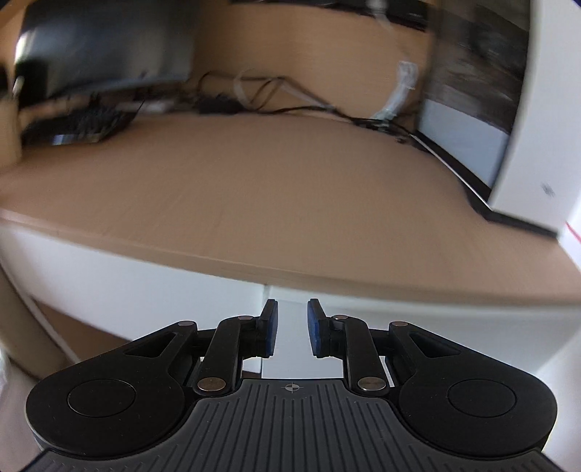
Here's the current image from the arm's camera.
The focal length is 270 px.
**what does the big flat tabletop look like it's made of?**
wood or wood-look laminate

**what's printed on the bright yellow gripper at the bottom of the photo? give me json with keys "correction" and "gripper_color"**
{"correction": "the gripper isn't yellow, it's black", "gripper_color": "black"}

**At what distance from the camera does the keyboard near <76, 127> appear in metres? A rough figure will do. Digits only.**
0.40

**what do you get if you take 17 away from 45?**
28

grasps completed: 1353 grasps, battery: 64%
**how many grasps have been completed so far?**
1353 grasps have been completed so far.

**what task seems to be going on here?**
no clear task, the gripper's just facing a desk

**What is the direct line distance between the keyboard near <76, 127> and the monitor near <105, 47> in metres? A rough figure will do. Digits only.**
0.24

